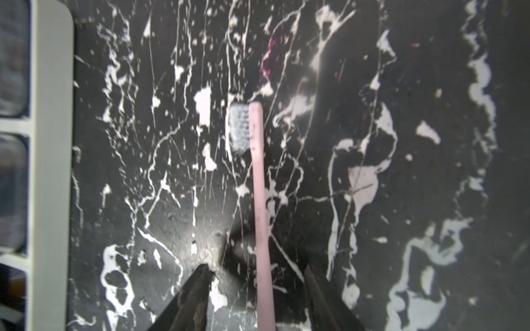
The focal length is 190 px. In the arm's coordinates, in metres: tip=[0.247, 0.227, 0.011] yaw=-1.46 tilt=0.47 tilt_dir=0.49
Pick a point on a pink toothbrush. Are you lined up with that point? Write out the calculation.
Pink toothbrush: pixel (245, 116)
Spot straight below the gripper: (257, 273)
Error right in the image ≈ -0.007 m
Error up in the image ≈ 0.074 m
Image right, in the arm's axes = (cos(yaw), sin(yaw)) = (cos(-1.46), sin(-1.46)) = (0.111, -0.994)
Image up, in the arm's axes = (-sin(yaw), cos(yaw)) = (0.994, 0.111)
Move = error right · image right + error up · image up = -0.007 · (0.111, -0.994) + 0.074 · (0.994, 0.111) = (0.073, 0.015) m
Target = tip + move = (0.247, 0.227) + (0.073, 0.015) = (0.320, 0.242) m
Distance to move = √(0.073² + 0.015²) = 0.075 m
Lined up (within 0.02 m)? 0.075 ≥ 0.02, so no
